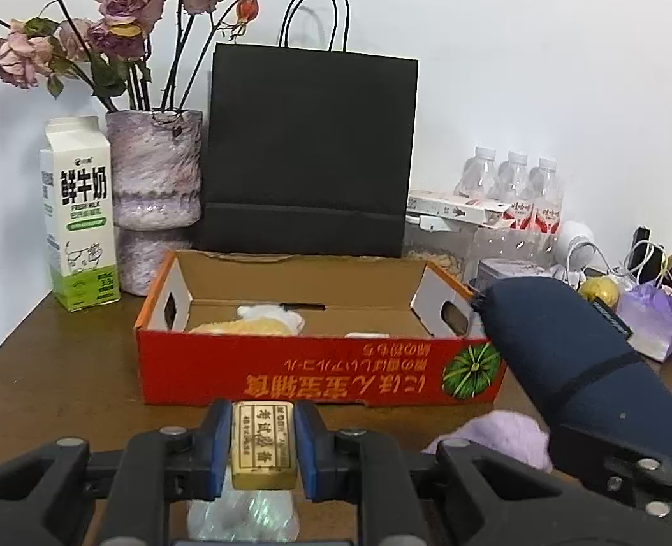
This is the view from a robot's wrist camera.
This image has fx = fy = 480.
Prompt: the camera and the spot at pixel 589,117 less than 70 inches apart? (Y/N)
Response: Y.

Prompt: Tell me how far it is between the spot at pixel 348,243 and the spot at pixel 58,44.
Response: About 17.3 inches.

Prompt: If you stretched a string from the spot at pixel 97,50 straight to the spot at pixel 589,117, how long would it be?
Response: About 30.4 inches.

Prompt: Which is the more distant of the spot at pixel 97,50 and the spot at pixel 534,51?
Response: The spot at pixel 534,51.

Prompt: the depth at the spot at pixel 58,44?
Response: About 17.6 inches.

Prompt: As seen in the photo, which lies farther from the camera: the spot at pixel 6,474 or the spot at pixel 423,225?
Response: The spot at pixel 423,225.

